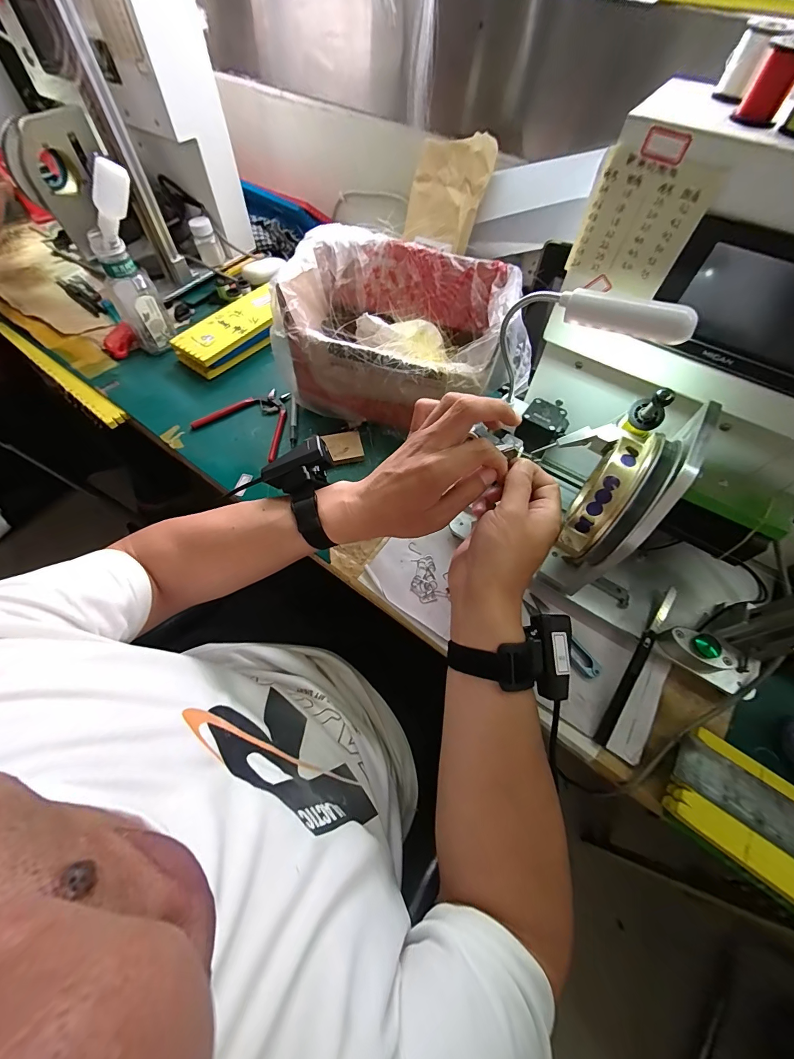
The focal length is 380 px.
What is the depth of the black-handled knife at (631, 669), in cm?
39.2
